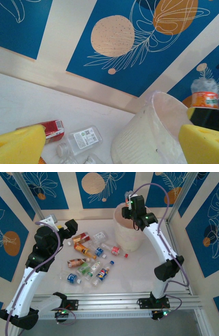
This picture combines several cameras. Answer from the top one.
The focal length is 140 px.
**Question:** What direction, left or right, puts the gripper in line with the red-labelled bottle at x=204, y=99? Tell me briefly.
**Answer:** Right, I think.

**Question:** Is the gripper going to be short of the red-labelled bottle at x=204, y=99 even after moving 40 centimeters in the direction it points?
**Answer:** nope

